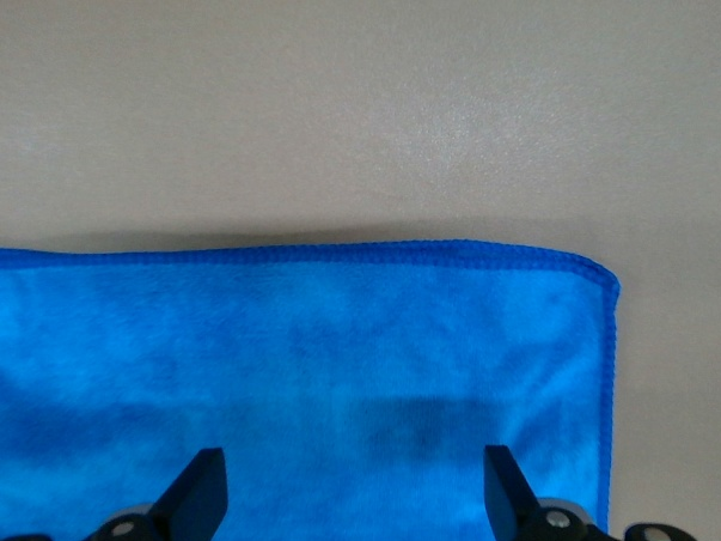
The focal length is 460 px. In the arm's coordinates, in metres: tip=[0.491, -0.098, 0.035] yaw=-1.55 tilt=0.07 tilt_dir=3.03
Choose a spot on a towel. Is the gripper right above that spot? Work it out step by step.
Towel: at (311, 384)
Where the gripper would land: (358, 427)
Error right in the picture ~ -0.018 m
Error up in the picture ~ 0.018 m
Picture right, in the arm's axes = (cos(yaw), sin(yaw)) = (cos(-1.55), sin(-1.55)) = (0.021, -1.000)
Picture up, in the arm's axes = (-sin(yaw), cos(yaw)) = (1.000, 0.021)
Move = error right * picture right + error up * picture up = -0.018 * (0.021, -1.000) + 0.018 * (1.000, 0.021) = (0.018, 0.018) m
Goal = tip + move = (0.491, -0.098) + (0.018, 0.018) = (0.509, -0.080) m
Length of the move = sqrt(0.018**2 + 0.018**2) = 0.025 m
Lined up (within 0.02 m)? 0.025 >= 0.02, so no
